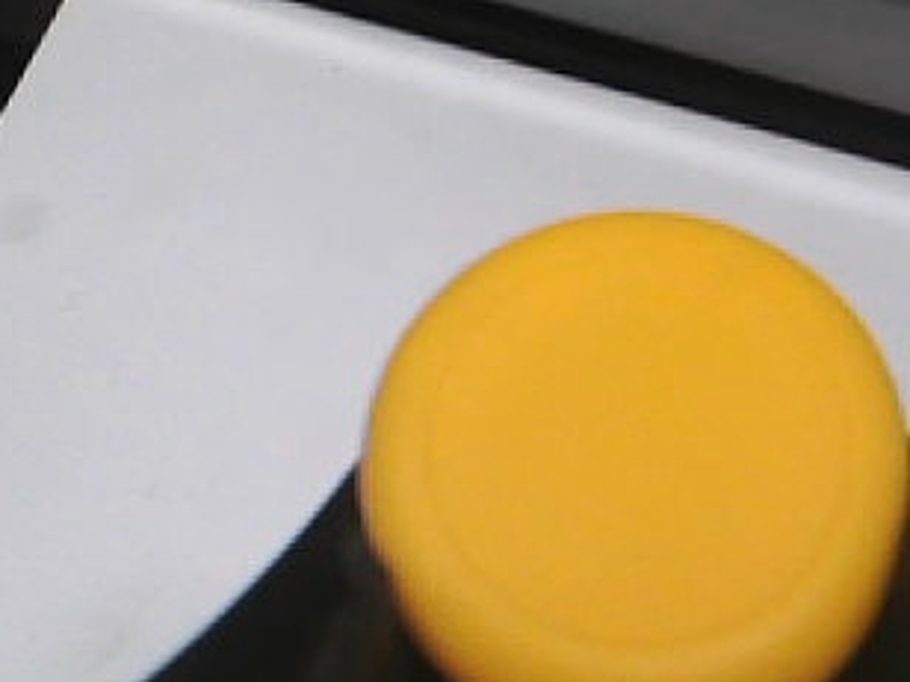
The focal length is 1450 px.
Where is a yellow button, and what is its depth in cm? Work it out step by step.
Location: (636, 456)
Endpoints: (401, 601), (882, 361)
Apparent size = √((882 − 401)² + (601 − 361)²) = 538 px
Real size ≈ 3.9 cm
Depth = focal length × real size / apparent size = 1450 × 3.9 / 538 = 10.5 cm
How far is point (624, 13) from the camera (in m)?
0.35
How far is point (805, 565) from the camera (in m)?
0.10
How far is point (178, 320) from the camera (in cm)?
31.2
